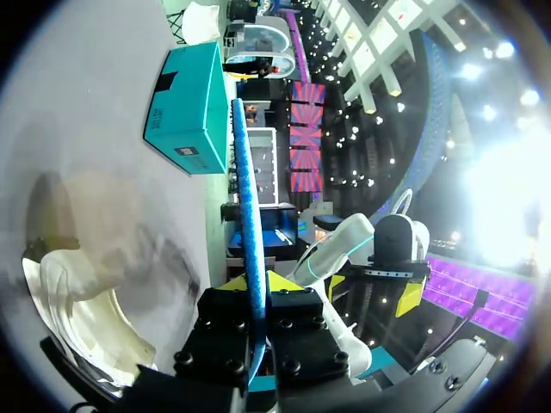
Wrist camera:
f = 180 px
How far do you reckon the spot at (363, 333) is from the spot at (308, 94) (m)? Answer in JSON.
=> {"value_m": 9.14}
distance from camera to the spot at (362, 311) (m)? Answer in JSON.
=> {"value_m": 4.87}
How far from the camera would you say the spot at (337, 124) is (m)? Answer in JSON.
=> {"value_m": 6.23}
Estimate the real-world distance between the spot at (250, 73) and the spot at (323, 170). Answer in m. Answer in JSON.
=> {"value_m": 4.38}
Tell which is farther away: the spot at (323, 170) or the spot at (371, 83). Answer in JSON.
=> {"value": "spot at (323, 170)"}
